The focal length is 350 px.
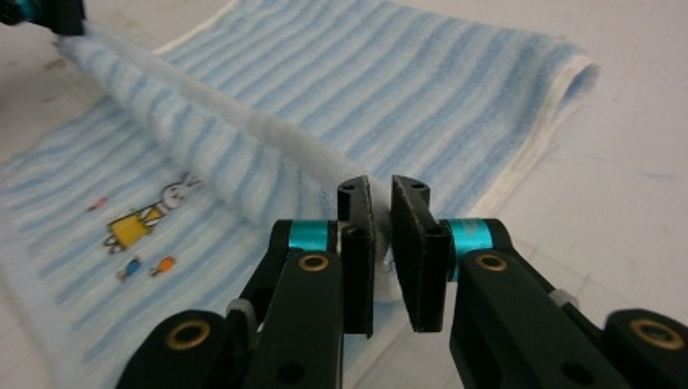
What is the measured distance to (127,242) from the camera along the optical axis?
0.176m

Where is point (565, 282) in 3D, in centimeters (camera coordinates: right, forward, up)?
(8.4, 13.2, -3.4)

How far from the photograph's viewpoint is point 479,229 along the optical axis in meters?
0.080

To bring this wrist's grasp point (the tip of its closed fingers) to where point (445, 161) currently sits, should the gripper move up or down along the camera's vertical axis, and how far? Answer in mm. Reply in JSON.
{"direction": "up", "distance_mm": 23}

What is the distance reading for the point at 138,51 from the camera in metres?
0.202

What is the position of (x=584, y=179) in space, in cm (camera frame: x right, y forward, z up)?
(10.8, 15.6, 0.7)

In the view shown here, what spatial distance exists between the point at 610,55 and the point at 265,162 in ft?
0.666

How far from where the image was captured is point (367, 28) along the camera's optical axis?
0.256m

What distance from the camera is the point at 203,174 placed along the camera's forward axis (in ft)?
0.584

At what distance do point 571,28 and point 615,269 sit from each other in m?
0.165

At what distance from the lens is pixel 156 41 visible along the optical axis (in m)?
0.297

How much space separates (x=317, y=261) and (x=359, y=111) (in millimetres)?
149

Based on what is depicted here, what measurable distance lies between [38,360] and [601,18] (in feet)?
1.149

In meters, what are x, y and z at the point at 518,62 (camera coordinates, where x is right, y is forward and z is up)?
(0.097, 0.195, 0.073)

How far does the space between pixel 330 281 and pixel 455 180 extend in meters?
0.120

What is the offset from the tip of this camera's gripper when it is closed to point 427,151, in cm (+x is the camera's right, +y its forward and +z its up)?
(3.4, 6.7, 2.8)

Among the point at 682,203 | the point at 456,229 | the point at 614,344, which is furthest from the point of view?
the point at 682,203

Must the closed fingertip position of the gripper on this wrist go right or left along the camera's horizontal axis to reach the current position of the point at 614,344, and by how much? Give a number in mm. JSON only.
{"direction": "right", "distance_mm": 32}

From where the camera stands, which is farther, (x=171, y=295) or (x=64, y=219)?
(x=64, y=219)

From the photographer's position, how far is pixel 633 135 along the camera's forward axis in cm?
16.6

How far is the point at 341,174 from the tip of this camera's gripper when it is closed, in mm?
20

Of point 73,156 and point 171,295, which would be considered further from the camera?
point 73,156

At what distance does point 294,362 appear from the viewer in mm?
46

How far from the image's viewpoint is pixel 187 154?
183 millimetres

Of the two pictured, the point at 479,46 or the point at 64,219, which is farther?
the point at 479,46

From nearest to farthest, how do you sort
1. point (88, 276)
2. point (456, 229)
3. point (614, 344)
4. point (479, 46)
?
point (614, 344) → point (456, 229) → point (88, 276) → point (479, 46)

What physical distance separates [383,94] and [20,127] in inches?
10.26
